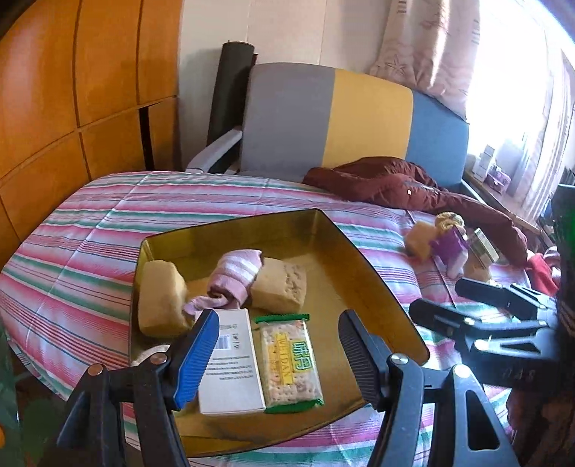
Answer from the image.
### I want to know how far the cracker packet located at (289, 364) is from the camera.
0.198m

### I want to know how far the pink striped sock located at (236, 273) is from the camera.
0.253m

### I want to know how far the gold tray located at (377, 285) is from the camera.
0.259m

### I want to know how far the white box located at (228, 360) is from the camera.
0.164m

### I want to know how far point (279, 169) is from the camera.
1.037m

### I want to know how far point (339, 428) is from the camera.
0.160m

